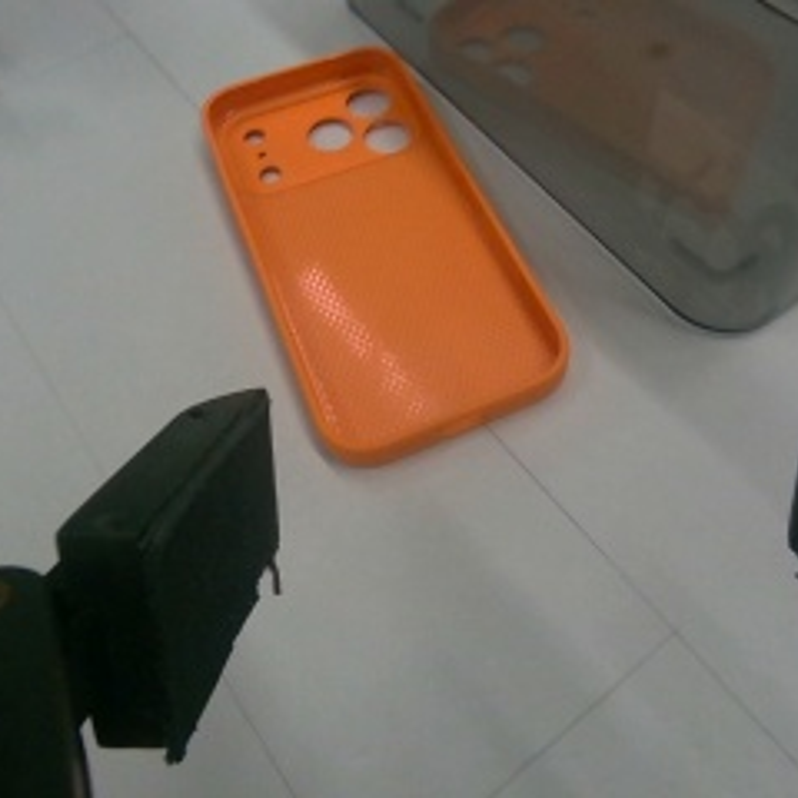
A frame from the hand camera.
narrower than 4 centimeters, the case?
a. Yes
b. No
b. No
camera to the box distance pls
a. 10 centimeters
b. 3 centimeters
c. 6 centimeters
d. 16 centimeters
d. 16 centimeters
how far apart the case @ [387, 251] and the box @ [733, 137]
a. 11 centimeters
b. 2 centimeters
c. 1 centimeter
d. 5 centimeters
a. 11 centimeters
